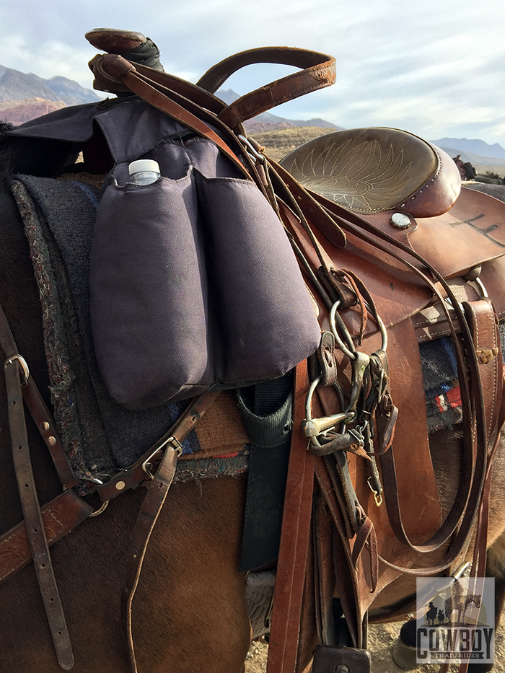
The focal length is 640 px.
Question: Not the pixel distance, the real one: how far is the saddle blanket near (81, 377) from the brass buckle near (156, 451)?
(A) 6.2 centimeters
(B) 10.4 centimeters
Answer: B

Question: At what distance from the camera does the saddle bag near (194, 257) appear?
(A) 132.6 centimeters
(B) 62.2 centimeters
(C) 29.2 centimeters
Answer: B

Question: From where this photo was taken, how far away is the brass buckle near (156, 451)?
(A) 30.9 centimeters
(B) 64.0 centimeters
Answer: B

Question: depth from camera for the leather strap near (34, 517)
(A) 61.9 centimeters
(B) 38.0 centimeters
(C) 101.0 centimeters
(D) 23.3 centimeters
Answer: A

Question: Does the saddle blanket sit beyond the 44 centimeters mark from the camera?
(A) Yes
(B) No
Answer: A

